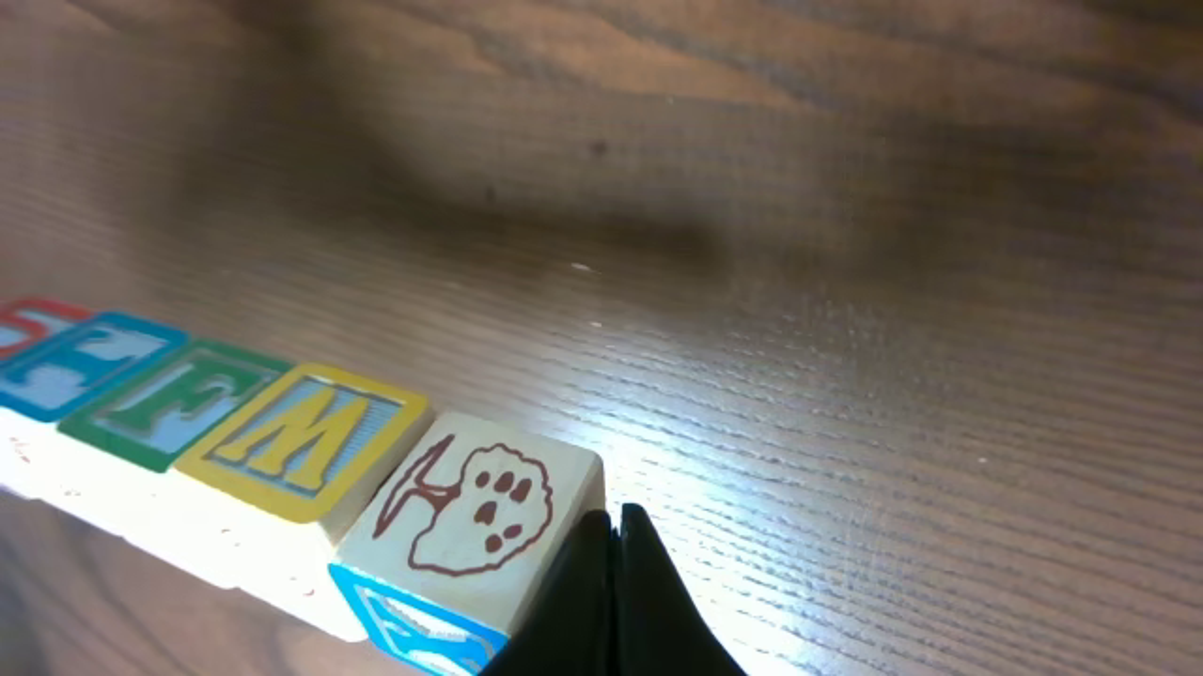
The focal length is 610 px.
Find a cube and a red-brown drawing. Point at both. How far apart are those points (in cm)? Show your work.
Cube: pixel (294, 460), depth ≈ 10.2 cm
Red-brown drawing: pixel (491, 519), depth ≈ 9.3 cm
Offset in the image plane ≈ 3.6 cm
Depth offset = 10.2 - 9.3 = 0.9 cm
Total distance = √(offset in the image plane² + depth offset²) = √(3.6² + 0.9²) = 3.7 cm
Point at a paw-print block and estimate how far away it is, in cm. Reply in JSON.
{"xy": [448, 547], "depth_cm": 9.0}
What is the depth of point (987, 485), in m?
0.149
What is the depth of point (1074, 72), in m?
0.136
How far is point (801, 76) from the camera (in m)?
0.155
